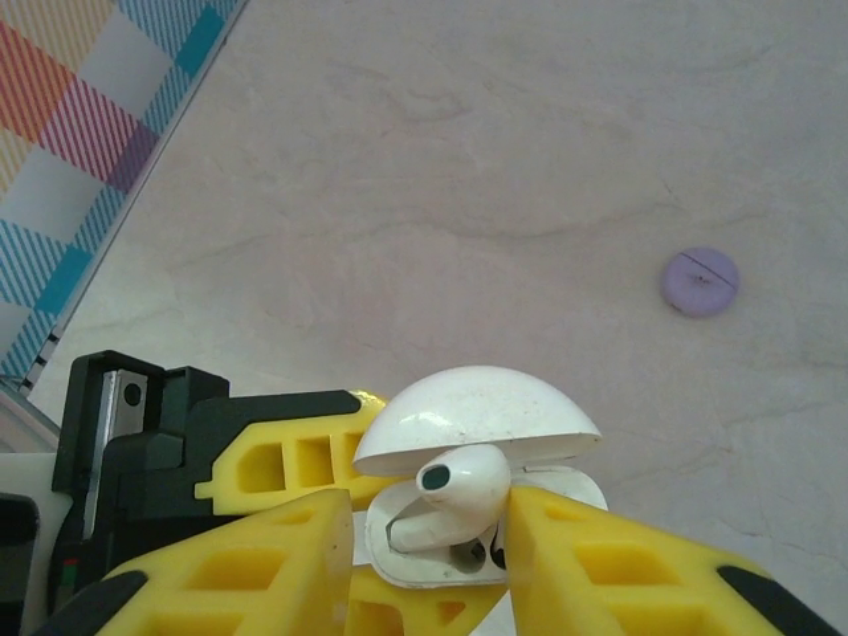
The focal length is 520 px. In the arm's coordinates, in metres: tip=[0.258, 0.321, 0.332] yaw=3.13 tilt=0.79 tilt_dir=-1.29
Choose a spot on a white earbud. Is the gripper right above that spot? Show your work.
White earbud: at (448, 493)
Spot straight below the gripper: (431, 514)
Gap right in the picture ≈ 0.005 m
Gap up in the picture ≈ 0.004 m
Picture right, in the arm's axes = (cos(yaw), sin(yaw)) = (cos(3.13), sin(3.13)) = (-1.000, 0.012)
Picture up, in the arm's axes = (-sin(yaw), cos(yaw)) = (-0.012, -1.000)
Move = gap right × picture right + gap up × picture up = 0.005 × (-1.000, 0.012) + 0.004 × (-0.012, -1.000) = (-0.005, -0.004) m
Goal = tip + move = (0.258, 0.321) + (-0.005, -0.004) = (0.253, 0.317) m
Distance to move = √((-0.005)² + (-0.004)²) = 0.006 m
Lined up (within 0.02 m)? 0.006 < 0.02, so yes
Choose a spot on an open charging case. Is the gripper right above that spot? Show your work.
Open charging case: at (477, 414)
Spot straight below the gripper: (431, 514)
Gap right in the picture ≈ 0.010 m
Gap up in the picture ≈ 0.018 m
Picture right, in the arm's axes = (cos(yaw), sin(yaw)) = (cos(3.13), sin(3.13)) = (-1.000, 0.012)
Picture up, in the arm's axes = (-sin(yaw), cos(yaw)) = (-0.012, -1.000)
Move = gap right × picture right + gap up × picture up = 0.010 × (-1.000, 0.012) + 0.018 × (-0.012, -1.000) = (-0.010, -0.018) m
Goal = tip + move = (0.258, 0.321) + (-0.010, -0.018) = (0.248, 0.303) m
Distance to move = √((-0.010)² + (-0.018)²) = 0.021 m
Lined up (within 0.02 m)? 0.021 ≥ 0.02, so no
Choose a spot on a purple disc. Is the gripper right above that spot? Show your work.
Purple disc: at (701, 281)
Spot straight below the gripper: (431, 514)
Gap right in the picture ≈ 0.118 m
Gap up in the picture ≈ 0.135 m
Picture right, in the arm's axes = (cos(yaw), sin(yaw)) = (cos(3.13), sin(3.13)) = (-1.000, 0.012)
Picture up, in the arm's axes = (-sin(yaw), cos(yaw)) = (-0.012, -1.000)
Move = gap right × picture right + gap up × picture up = 0.118 × (-1.000, 0.012) + 0.135 × (-0.012, -1.000) = (-0.120, -0.134) m
Goal = tip + move = (0.258, 0.321) + (-0.120, -0.134) = (0.138, 0.187) m
Distance to move = √((-0.120)² + (-0.134)²) = 0.180 m
Lined up (within 0.02 m)? 0.180 ≥ 0.02, so no
